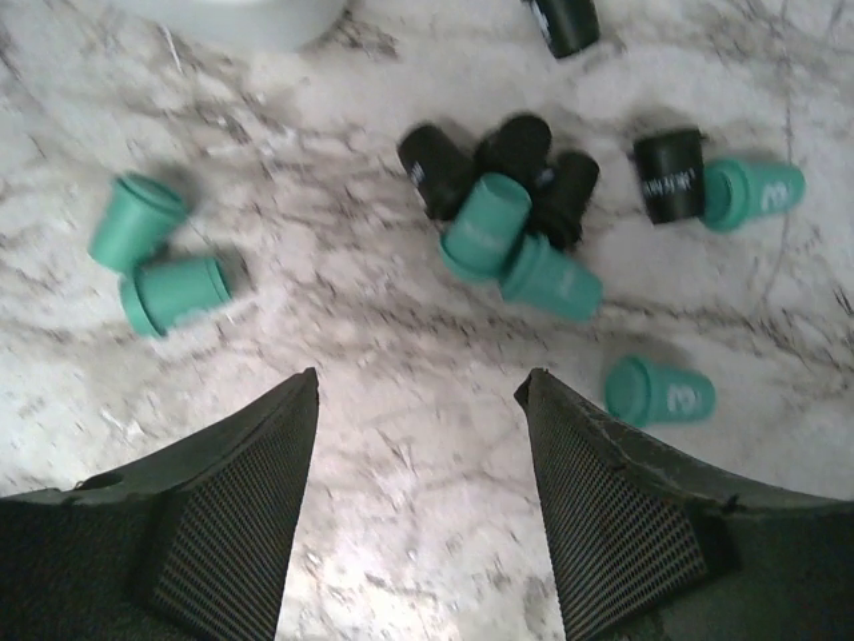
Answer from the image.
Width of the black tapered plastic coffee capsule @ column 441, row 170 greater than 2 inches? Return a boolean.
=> False
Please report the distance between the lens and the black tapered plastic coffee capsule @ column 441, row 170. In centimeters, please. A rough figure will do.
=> 24 centimeters.
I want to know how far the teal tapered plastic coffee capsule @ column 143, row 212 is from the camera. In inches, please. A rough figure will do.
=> 9 inches.
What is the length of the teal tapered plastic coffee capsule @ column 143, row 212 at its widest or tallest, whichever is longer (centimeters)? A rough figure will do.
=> 5 centimeters.
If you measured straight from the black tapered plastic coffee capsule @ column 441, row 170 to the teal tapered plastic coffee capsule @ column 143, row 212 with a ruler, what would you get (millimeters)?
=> 137 millimeters.
